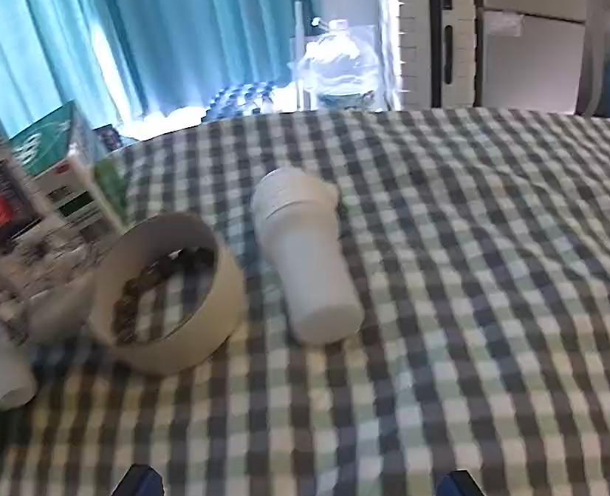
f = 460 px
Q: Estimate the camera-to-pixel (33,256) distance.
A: 16.5 cm
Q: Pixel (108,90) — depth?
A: 176.5 cm
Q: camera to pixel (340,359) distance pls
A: 19.7 cm
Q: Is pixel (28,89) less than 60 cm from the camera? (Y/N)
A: N
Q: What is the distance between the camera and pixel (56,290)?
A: 16.6 cm
